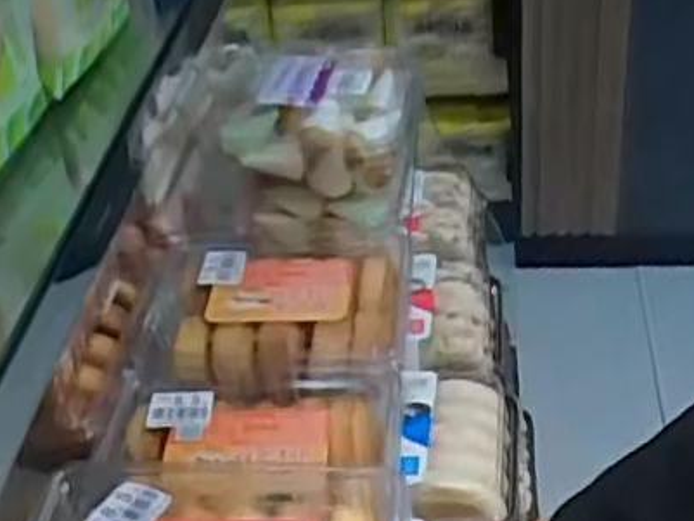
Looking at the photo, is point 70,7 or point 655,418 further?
point 655,418

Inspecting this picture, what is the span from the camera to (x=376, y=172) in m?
0.815

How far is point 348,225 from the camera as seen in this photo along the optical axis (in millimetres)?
803

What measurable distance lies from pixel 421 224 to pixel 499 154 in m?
1.219

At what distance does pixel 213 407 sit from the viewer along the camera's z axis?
667 millimetres

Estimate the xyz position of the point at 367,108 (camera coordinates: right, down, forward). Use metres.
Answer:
(0.016, -0.115, 0.817)

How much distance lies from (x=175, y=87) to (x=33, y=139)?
1.060ft

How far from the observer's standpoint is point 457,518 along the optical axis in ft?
2.622

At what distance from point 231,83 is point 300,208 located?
11.7 cm

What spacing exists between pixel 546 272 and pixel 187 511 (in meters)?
1.721

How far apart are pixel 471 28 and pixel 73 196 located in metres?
1.801

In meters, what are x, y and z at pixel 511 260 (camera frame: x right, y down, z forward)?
(0.329, 0.000, 2.144)

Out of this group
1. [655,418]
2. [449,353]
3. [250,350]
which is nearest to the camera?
[250,350]

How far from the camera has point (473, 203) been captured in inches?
45.97

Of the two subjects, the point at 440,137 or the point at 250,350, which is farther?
the point at 440,137

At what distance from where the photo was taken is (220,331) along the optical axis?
0.720 meters

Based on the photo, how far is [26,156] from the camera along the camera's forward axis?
1.589ft

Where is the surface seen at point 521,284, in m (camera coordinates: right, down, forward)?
(0.346, 0.048, 2.124)

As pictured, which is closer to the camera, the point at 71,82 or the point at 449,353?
the point at 71,82

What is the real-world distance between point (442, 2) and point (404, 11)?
235 millimetres

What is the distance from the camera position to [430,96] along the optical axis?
1862mm

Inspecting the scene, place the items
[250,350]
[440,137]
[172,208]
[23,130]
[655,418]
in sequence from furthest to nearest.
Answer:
[655,418]
[440,137]
[172,208]
[250,350]
[23,130]

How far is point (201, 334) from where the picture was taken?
0.719 meters
